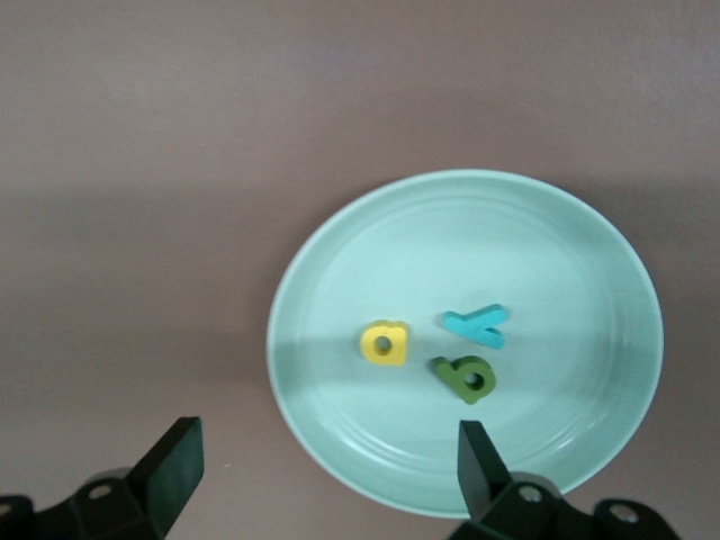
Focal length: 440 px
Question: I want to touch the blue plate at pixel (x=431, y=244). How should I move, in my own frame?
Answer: right 47 mm, then up 66 mm, then forward 70 mm

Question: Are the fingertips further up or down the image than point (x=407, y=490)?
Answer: up

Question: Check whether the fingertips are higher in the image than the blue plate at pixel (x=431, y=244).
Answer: no

